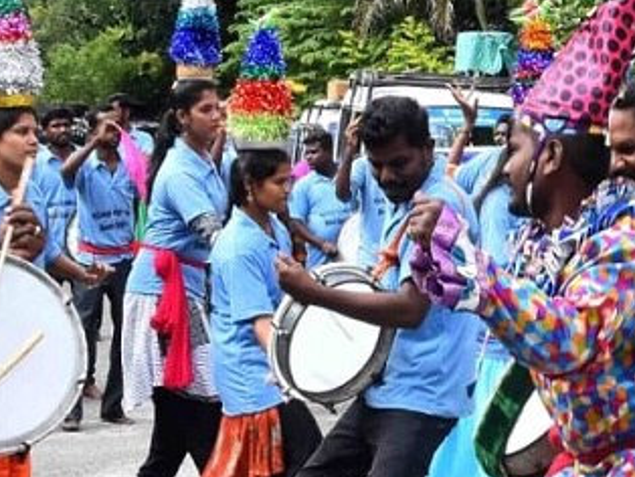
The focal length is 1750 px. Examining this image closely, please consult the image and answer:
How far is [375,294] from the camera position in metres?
3.95

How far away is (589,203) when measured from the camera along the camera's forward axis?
3356 mm

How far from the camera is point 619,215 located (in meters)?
3.29

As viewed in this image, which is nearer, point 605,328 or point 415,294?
point 605,328

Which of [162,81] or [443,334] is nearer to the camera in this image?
[443,334]

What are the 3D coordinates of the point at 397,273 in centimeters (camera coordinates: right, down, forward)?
(25, 11, 549)

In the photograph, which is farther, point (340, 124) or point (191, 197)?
point (340, 124)

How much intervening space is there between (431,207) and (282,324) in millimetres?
2668

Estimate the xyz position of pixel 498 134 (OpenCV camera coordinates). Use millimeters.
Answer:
(759, -438, 7301)

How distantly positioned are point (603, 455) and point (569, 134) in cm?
63

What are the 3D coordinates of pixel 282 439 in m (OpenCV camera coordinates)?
(-0.13, 0.76, 6.62)

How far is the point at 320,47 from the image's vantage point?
24.3m

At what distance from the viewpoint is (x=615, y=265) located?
125 inches

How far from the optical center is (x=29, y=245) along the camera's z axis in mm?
4796

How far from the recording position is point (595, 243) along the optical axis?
3217 mm

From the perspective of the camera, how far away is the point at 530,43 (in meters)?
9.59

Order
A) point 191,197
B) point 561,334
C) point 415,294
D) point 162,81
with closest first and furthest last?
point 561,334 → point 415,294 → point 191,197 → point 162,81

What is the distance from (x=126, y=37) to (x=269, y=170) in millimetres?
23819

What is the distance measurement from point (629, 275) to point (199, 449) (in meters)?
4.68

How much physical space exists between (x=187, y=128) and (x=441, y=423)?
2.64 m

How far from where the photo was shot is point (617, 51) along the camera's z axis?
3.40 m

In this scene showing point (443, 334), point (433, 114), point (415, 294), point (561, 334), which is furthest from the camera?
point (433, 114)

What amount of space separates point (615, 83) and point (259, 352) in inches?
133
